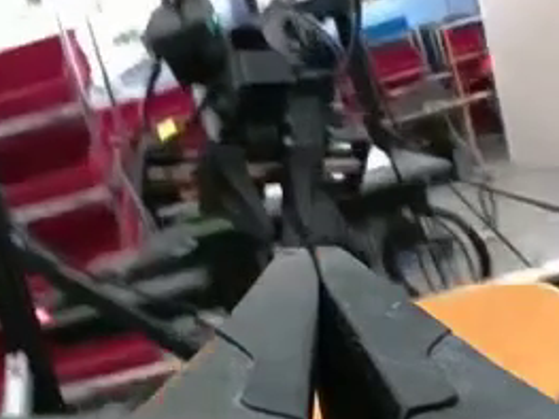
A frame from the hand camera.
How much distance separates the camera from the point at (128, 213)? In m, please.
approximately 2.593 metres
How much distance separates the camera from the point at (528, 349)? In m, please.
approximately 0.520 metres
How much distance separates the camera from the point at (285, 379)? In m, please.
approximately 0.066 metres
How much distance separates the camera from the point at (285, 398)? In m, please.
approximately 0.063 metres
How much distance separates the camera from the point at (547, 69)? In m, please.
approximately 0.619 metres
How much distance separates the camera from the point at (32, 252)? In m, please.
approximately 0.777 metres
